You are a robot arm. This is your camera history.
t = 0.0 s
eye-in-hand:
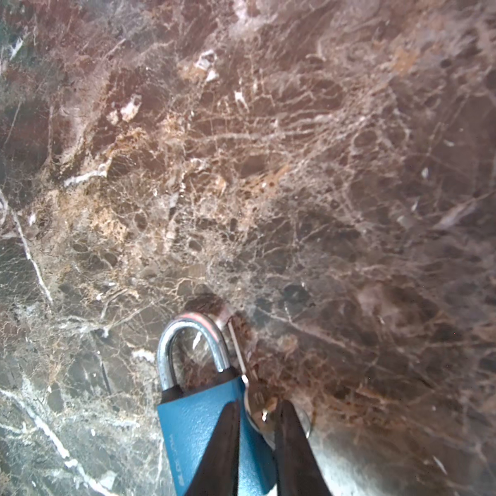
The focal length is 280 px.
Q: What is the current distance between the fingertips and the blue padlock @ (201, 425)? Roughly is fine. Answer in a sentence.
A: It's 1 inch.
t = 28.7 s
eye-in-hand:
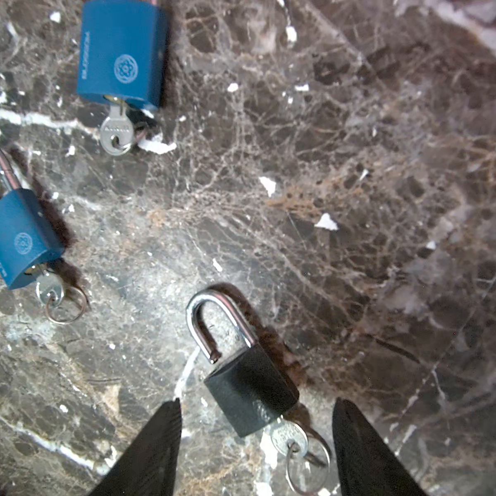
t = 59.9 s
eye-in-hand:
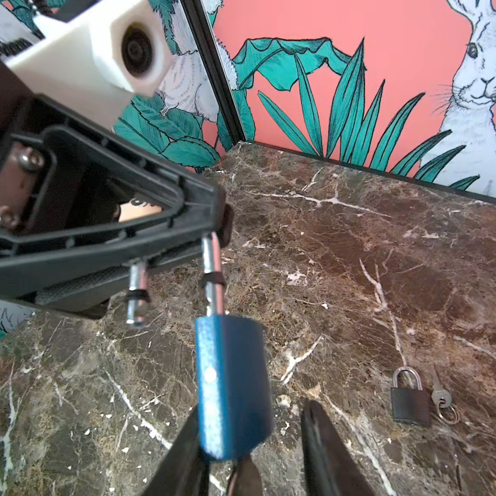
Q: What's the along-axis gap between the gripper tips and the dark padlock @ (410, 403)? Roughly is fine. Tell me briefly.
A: About 5 inches.
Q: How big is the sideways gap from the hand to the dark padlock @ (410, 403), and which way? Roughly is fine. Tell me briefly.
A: Roughly 6 inches right.
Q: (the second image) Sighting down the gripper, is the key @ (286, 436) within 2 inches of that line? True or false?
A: True.
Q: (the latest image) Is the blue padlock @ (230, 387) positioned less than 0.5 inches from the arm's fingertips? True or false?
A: False.
